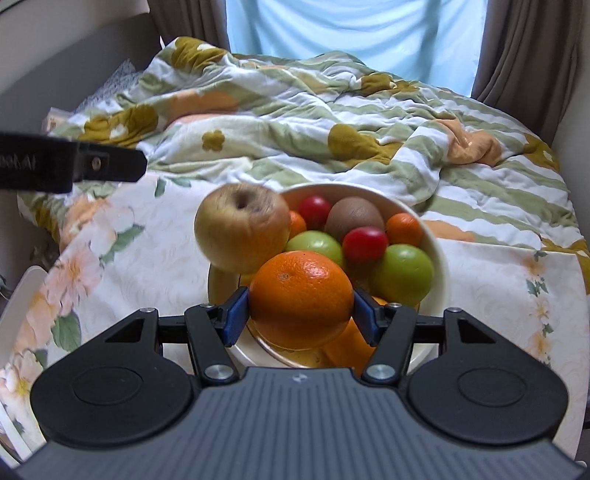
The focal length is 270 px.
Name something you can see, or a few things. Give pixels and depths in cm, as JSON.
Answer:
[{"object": "kiwi", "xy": [353, 218], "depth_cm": 22.9}, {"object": "floral tablecloth", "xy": [129, 259], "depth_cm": 26.1}, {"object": "white bowl", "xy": [438, 259], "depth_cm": 20.9}, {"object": "big yellowish apple", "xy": [241, 225], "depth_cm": 17.5}, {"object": "small mandarin", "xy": [403, 229], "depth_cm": 22.1}]

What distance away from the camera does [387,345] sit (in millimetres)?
69

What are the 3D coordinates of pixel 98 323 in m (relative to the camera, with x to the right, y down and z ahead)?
(-0.203, 0.098, 0.212)

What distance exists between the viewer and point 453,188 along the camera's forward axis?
0.579 metres

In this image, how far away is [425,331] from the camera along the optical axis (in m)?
0.084

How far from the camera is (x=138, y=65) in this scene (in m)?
1.091

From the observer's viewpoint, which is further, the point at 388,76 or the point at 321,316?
the point at 388,76

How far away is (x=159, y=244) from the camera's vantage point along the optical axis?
0.896ft

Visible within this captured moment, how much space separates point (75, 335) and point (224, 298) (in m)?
0.188

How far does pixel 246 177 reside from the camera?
1.973ft

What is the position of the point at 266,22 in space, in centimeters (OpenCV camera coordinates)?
(-17.0, -107.3, 114.4)

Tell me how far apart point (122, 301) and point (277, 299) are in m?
0.208

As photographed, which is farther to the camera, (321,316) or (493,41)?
(493,41)

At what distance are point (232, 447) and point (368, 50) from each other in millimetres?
1437

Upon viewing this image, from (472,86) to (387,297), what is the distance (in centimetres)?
138.1

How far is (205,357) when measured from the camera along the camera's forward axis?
0.206 ft

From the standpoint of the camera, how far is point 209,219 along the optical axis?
0.588 ft

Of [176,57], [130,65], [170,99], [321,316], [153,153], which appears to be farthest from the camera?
[130,65]
